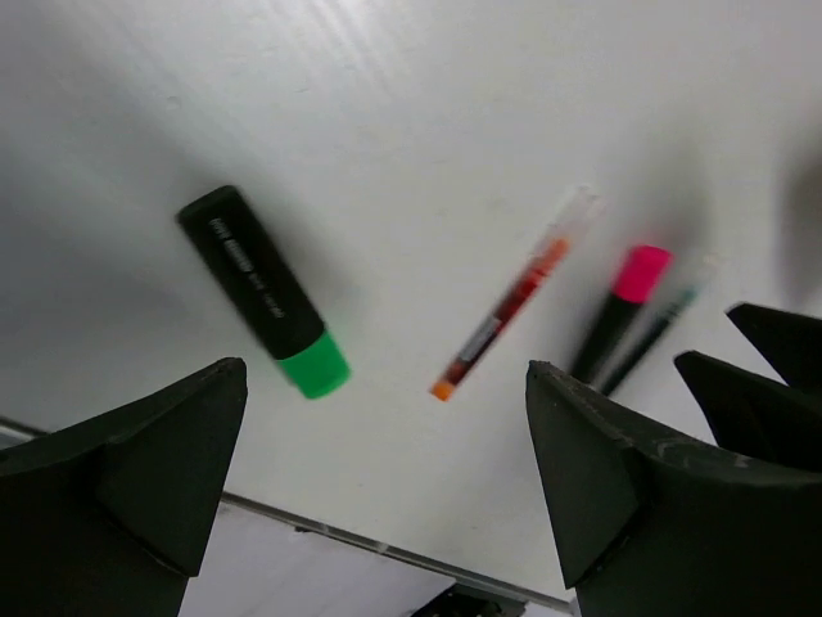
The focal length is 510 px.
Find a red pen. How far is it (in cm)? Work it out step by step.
Position in the image: (514, 295)
Edges: (438, 399), (593, 192)
Size in the image = √((593 - 438)² + (399 - 192)²) = 259 px
Physical size ≈ 14.2 cm
Distance from the camera = focal length · physical size / size in the image = 510 · 14.2 / 259 = 28.0 cm
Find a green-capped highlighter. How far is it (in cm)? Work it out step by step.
Position in the image: (263, 295)
Edges: (239, 311), (294, 275)
Size in the image = √((294 - 239)² + (311 - 275)²) = 66 px
Physical size ≈ 2.5 cm
Distance from the camera = focal length · physical size / size in the image = 510 · 2.5 / 66 = 19.3 cm
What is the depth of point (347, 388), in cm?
26.4
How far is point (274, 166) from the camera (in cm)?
18.2
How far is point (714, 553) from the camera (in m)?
0.060
